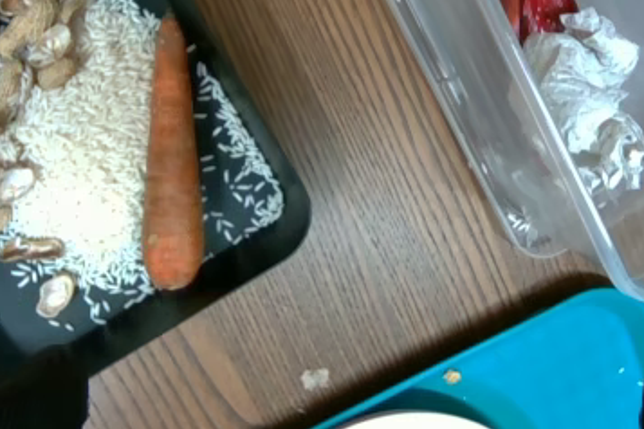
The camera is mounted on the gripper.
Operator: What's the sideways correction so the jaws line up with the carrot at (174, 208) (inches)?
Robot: 3.4 inches left.
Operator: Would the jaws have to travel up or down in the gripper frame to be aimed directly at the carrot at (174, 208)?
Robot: Down.
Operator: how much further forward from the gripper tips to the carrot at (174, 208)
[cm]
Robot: 16.2 centimetres.
